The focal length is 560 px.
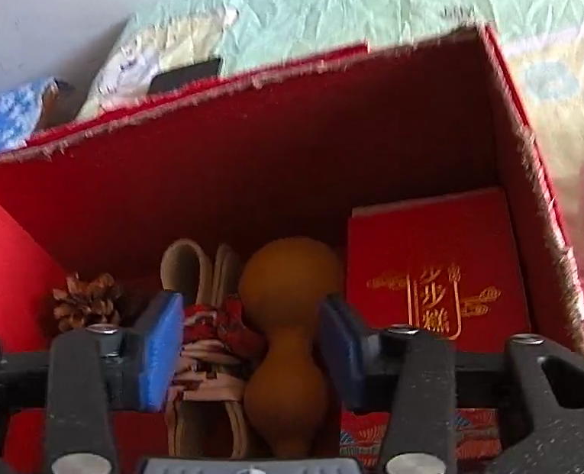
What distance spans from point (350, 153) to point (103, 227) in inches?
6.08

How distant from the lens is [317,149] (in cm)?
26.8

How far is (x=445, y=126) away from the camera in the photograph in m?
0.25

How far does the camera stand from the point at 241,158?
27.4 centimetres

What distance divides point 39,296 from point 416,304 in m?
0.24

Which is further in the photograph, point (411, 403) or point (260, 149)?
point (260, 149)

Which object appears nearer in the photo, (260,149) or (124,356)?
(124,356)

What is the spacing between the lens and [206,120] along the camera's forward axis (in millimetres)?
257

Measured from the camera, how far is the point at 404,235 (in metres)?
0.27

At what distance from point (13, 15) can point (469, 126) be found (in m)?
0.67

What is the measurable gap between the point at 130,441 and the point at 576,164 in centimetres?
29.7

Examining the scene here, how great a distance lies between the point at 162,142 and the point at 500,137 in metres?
0.16

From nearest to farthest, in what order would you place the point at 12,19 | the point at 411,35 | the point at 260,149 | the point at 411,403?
the point at 411,403 → the point at 260,149 → the point at 411,35 → the point at 12,19

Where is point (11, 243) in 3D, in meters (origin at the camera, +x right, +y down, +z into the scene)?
(-0.174, 0.008, 0.326)

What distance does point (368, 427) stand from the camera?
0.22 metres

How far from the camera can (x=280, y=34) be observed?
1.646 feet

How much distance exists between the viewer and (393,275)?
0.851ft

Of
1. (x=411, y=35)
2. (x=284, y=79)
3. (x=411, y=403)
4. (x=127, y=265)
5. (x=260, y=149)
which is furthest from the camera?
(x=411, y=35)

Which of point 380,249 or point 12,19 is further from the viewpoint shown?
point 12,19

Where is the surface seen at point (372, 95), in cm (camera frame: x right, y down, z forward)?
(3.5, -6.1, 24.2)

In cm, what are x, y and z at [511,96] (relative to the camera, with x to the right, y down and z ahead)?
(7.7, -4.7, 18.4)

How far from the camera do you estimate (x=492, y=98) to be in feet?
0.74

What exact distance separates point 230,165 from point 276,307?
0.240ft
